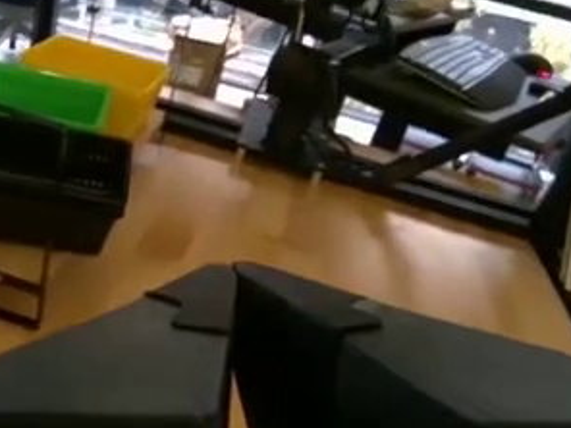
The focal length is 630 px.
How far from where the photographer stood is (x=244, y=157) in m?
0.863

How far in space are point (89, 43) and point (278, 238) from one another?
0.347 metres

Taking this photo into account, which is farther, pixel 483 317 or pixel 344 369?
pixel 483 317

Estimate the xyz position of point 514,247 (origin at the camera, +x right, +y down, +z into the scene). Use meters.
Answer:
(0.286, 0.041, 0.868)

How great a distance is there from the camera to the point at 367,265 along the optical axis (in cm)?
71.6

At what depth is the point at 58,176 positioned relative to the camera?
54.3cm

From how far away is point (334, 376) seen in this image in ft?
0.241

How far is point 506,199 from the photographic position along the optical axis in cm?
95.0

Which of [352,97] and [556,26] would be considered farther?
[556,26]

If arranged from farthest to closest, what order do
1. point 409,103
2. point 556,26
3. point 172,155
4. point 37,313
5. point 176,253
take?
point 556,26 → point 409,103 → point 172,155 → point 176,253 → point 37,313

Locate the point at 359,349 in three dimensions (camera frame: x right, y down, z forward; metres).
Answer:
(0.007, 0.014, 0.070)

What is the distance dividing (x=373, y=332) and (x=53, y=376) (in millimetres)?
38

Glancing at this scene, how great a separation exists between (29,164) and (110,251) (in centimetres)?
11.4

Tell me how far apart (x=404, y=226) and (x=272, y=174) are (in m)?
0.178

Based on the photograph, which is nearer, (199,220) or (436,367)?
(436,367)

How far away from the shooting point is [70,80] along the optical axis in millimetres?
652

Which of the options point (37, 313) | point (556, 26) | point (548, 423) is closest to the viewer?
point (548, 423)

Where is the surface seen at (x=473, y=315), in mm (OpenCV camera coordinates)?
(190, 104, 701)

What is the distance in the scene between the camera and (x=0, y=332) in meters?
0.450

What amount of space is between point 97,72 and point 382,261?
0.419m

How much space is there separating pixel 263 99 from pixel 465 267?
354 millimetres

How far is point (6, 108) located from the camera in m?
0.539

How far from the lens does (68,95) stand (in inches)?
25.83
